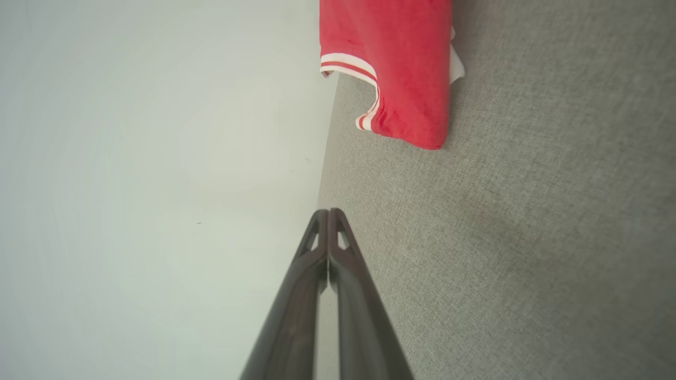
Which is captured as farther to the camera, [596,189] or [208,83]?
[208,83]

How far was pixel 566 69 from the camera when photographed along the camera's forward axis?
91mm

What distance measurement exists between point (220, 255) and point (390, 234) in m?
0.559

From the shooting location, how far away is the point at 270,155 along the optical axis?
55.4cm

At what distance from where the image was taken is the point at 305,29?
1.524 ft

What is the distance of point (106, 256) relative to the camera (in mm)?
556

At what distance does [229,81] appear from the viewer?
47.7cm

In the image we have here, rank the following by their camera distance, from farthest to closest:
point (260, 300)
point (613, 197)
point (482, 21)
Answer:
point (260, 300) → point (482, 21) → point (613, 197)

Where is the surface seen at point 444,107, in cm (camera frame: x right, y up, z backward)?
(5.7, 5.5, -13.7)

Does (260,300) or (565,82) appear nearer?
(565,82)

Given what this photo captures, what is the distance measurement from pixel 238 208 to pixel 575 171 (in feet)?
1.936

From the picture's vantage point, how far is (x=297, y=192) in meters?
0.603

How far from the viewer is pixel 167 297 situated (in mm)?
649

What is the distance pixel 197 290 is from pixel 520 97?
0.752 m

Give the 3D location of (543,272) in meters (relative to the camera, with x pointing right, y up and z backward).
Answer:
(0.079, -0.024, -0.097)

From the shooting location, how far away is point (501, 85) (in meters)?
0.115

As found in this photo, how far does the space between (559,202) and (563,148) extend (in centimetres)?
2.0

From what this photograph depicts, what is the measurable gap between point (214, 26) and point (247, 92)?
115 mm

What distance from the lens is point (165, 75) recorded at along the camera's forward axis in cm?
45.2

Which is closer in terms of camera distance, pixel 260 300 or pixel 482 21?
pixel 482 21

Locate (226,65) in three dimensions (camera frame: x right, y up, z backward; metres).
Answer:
(-0.202, 0.266, -0.465)

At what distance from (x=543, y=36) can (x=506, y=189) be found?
0.205ft

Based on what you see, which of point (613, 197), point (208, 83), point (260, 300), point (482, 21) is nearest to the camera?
point (613, 197)
